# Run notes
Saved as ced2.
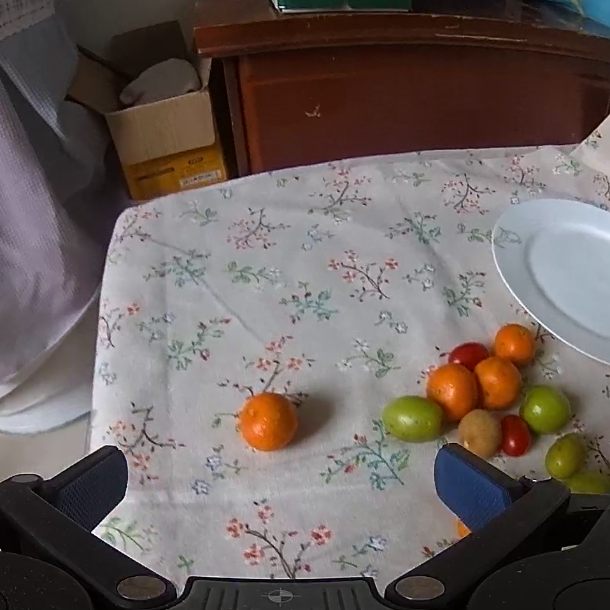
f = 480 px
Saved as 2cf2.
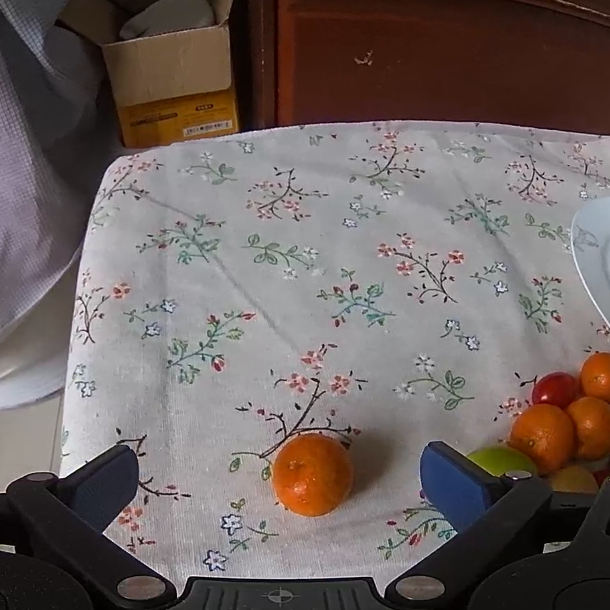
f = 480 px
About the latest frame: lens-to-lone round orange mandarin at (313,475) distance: 17.8 cm
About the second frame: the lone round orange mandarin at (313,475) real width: 3.3 cm
